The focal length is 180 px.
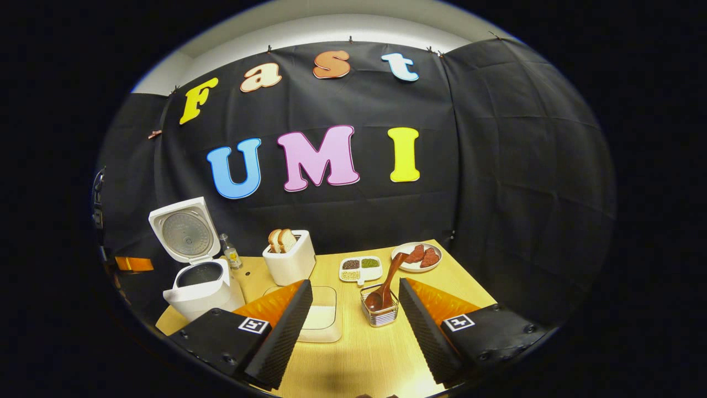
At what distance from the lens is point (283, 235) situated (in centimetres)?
54.4

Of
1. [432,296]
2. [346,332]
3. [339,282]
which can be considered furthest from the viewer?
[339,282]

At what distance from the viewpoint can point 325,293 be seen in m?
0.460

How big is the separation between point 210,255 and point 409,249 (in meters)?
0.787

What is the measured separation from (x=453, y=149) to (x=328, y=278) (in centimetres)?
94.7

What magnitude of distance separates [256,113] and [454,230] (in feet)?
4.312

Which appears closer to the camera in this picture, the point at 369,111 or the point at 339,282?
the point at 339,282

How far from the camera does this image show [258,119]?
64.5cm

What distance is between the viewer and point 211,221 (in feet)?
1.465

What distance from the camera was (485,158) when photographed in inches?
27.25

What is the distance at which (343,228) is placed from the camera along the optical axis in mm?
838

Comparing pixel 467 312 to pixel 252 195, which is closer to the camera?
pixel 467 312

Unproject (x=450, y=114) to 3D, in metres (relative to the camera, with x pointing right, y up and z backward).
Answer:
(0.562, 0.585, -0.786)

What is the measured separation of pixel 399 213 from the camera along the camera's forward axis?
2.821 feet

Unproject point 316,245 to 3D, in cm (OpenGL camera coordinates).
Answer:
(-18.5, -23.3, -83.9)

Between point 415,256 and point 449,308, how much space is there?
0.606m

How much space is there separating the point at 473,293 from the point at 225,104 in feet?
4.477

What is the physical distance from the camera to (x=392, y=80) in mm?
698

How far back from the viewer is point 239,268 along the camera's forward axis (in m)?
0.626

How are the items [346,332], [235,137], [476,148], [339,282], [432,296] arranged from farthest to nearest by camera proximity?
1. [476,148]
2. [235,137]
3. [339,282]
4. [346,332]
5. [432,296]

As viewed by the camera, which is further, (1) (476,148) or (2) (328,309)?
(1) (476,148)

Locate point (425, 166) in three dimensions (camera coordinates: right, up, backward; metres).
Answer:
(0.359, 0.215, -0.825)

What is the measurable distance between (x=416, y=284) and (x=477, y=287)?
0.492m
